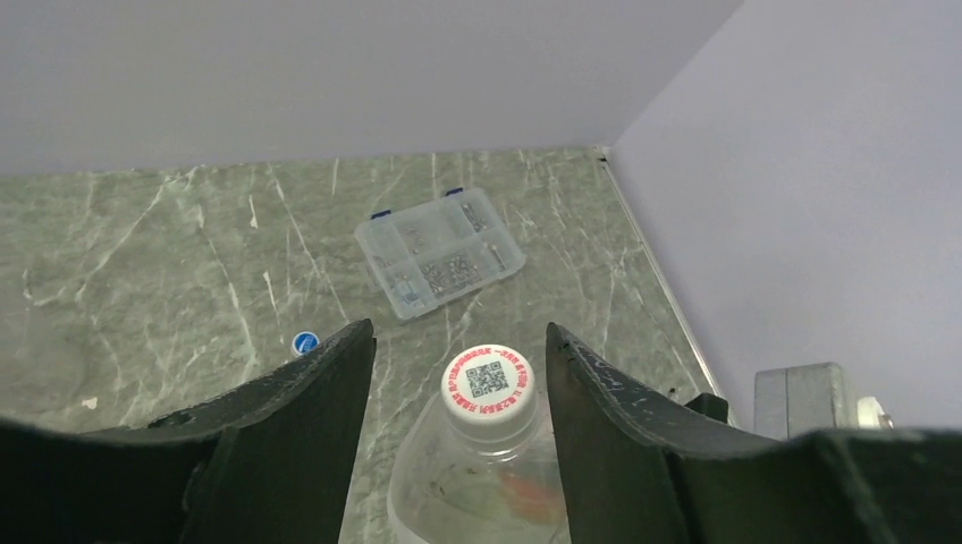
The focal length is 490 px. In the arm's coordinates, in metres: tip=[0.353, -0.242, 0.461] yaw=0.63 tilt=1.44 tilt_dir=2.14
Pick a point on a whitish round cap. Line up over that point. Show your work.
Whitish round cap: at (489, 396)
Going straight down, the gripper lands at: (304, 495)
Gap right in the picture ≈ 0.011 m
Gap up in the picture ≈ -0.017 m (measured in the arm's xy plane; from this camera angle, the point appears above the landing spot)
Picture right, in the arm's axes = (cos(yaw), sin(yaw)) = (cos(0.63), sin(0.63)) = (0.808, 0.589)
Picture up, in the arm's axes = (-sin(yaw), cos(yaw)) = (-0.589, 0.808)
Move = gap right × picture right + gap up × picture up = 0.011 × (0.808, 0.589) + (-0.017) × (-0.589, 0.808) = (0.019, -0.007) m
New position = tip + move = (0.353, -0.242) + (0.019, -0.007) = (0.372, -0.249) m
Distance to move = √(0.019² + (-0.007)²) = 0.02025 m
Lined up before moving (within 0.02 m)? 0.02025 ≥ 0.02, so no
